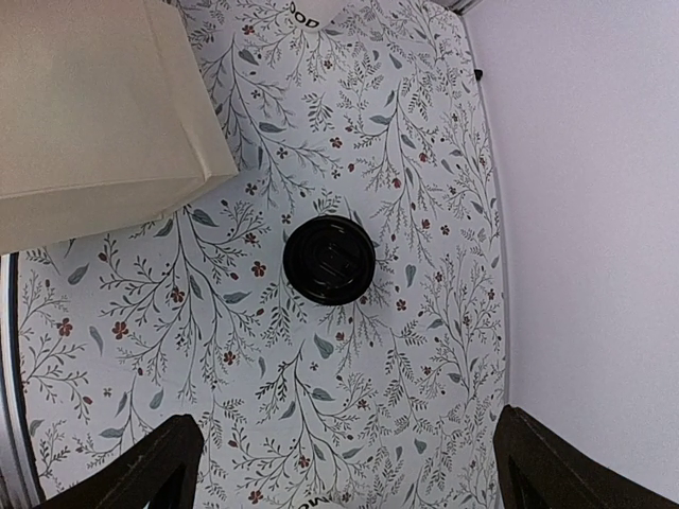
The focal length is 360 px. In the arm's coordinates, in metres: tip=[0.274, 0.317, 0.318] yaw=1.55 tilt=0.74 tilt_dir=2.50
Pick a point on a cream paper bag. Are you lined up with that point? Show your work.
Cream paper bag: at (111, 138)
Where the gripper would land if lowered vertically: (210, 338)
Error right in the picture ≈ -0.095 m
Error up in the picture ≈ 0.149 m
Picture right, in the arm's axes = (cos(yaw), sin(yaw)) = (cos(1.55), sin(1.55)) = (0.021, 1.000)
Picture up, in the arm's axes = (-sin(yaw), cos(yaw)) = (-1.000, 0.021)
Move = error right × picture right + error up × picture up = -0.095 × (0.021, 1.000) + 0.149 × (-1.000, 0.021) = (-0.151, -0.092) m
New position = tip + move = (0.274, 0.317) + (-0.151, -0.092) = (0.123, 0.225) m
Length of the move = √((-0.151)² + (-0.092)²) = 0.177 m
Lined up (within 0.02 m)? 0.177 ≥ 0.02, so no
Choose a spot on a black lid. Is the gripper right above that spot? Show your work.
Black lid: at (329, 255)
Where the gripper would land if lowered vertically: (210, 338)
Error right in the picture ≈ 0.108 m
Error up in the picture ≈ 0.085 m
Picture right, in the arm's axes = (cos(yaw), sin(yaw)) = (cos(1.55), sin(1.55)) = (0.021, 1.000)
Picture up, in the arm's axes = (-sin(yaw), cos(yaw)) = (-1.000, 0.021)
Move = error right × picture right + error up × picture up = 0.108 × (0.021, 1.000) + 0.085 × (-1.000, 0.021) = (-0.083, 0.110) m
New position = tip + move = (0.274, 0.317) + (-0.083, 0.110) = (0.191, 0.427) m
Length of the move = √((-0.083)² + 0.110²) = 0.138 m
Lined up (within 0.02 m)? 0.138 ≥ 0.02, so no
